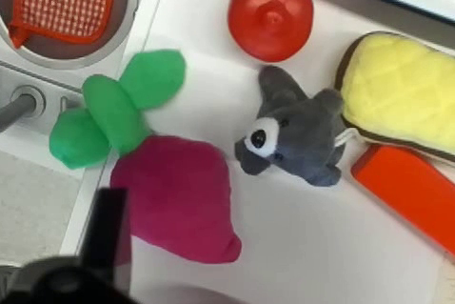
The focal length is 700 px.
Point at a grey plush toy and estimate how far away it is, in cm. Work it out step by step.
Position in the image: (297, 140)
Endpoints: (258, 119), (344, 147)
Apparent size = √((344 − 258)² + (147 − 119)²) = 90 px
Actual size ≈ 4.1 cm
Distance from the camera = focal length × actual size ÷ apparent size = 700 × 4.1 ÷ 90 = 31.9 cm
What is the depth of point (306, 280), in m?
0.386
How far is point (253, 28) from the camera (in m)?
0.311
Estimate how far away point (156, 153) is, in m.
0.343
